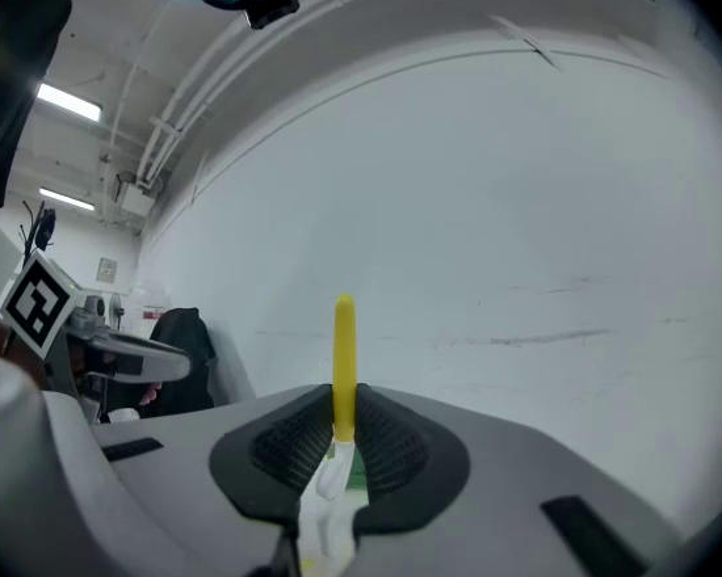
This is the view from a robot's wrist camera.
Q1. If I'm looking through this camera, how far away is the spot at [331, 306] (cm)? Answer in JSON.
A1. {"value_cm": 56.1}

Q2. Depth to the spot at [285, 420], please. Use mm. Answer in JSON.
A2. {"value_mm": 66}

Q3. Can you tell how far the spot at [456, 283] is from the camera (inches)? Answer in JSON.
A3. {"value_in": 17.0}

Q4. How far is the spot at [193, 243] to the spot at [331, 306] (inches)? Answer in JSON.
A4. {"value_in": 50.9}

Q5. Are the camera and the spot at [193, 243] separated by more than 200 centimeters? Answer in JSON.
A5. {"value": false}

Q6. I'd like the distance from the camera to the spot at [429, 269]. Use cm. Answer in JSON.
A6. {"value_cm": 46.4}

